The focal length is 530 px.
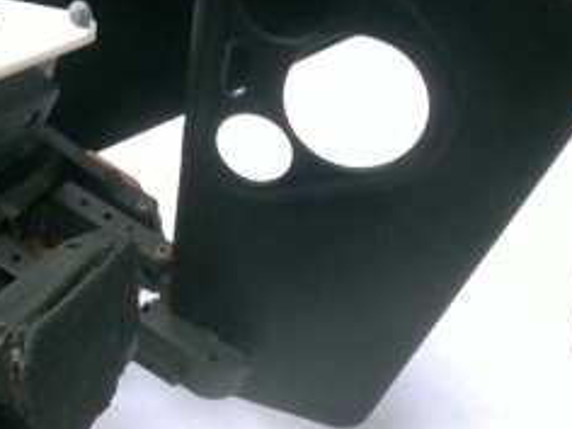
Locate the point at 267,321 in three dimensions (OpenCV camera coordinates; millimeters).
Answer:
(-6, 36, 178)

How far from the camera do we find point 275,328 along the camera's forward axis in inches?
7.04

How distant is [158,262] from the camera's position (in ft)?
0.638

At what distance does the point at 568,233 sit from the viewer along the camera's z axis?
0.341 m

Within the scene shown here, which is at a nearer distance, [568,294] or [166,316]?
[166,316]

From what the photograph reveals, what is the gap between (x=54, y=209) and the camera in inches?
7.74

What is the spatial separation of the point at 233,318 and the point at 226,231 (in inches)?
1.46

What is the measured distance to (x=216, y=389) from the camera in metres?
0.176

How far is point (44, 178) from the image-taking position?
7.65 inches

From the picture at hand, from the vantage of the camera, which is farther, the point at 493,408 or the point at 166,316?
the point at 493,408

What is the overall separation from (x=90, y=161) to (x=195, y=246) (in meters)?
0.070

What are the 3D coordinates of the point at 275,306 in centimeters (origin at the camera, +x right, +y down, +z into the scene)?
(-0.3, 3.0, 17.3)

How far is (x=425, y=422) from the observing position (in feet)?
0.873

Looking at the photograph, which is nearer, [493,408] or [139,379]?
[493,408]

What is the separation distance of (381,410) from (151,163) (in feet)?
1.040

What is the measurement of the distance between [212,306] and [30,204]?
0.075 meters

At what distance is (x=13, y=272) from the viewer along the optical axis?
0.550 feet
